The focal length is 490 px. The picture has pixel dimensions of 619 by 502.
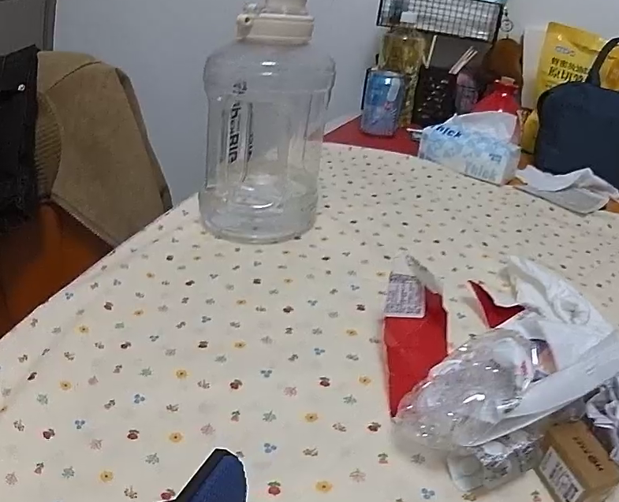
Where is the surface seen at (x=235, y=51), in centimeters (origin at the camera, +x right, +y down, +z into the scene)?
(-7.1, -17.0, 39.1)

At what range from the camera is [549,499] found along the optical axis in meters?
0.218

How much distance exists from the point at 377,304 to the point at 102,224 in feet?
1.227

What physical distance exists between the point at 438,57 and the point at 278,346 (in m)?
0.821

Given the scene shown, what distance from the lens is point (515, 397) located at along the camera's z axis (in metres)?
0.213

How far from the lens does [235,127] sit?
41.3 cm

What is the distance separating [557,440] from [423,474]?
7.6 cm

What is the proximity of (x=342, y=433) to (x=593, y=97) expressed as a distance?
0.729 metres

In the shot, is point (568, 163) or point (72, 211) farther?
point (568, 163)

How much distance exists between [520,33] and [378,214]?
2.466 ft

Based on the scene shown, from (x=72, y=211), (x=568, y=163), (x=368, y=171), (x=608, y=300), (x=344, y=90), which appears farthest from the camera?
(x=344, y=90)

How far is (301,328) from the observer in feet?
1.142

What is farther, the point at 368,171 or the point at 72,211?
the point at 368,171

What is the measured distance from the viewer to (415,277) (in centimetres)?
31.6

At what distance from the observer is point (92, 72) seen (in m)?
0.585

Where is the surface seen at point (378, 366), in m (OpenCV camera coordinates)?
(0.045, 0.077, 0.315)

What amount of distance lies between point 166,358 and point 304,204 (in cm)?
21.7

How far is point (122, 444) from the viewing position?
0.802 feet

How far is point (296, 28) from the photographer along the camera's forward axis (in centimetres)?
39.6

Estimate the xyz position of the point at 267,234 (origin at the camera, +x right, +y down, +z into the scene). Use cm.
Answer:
(-3.9, -1.6, 45.4)

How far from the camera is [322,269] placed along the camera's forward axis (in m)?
0.422

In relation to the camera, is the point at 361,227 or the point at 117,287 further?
the point at 361,227

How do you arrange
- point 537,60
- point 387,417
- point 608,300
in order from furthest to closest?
point 537,60
point 608,300
point 387,417
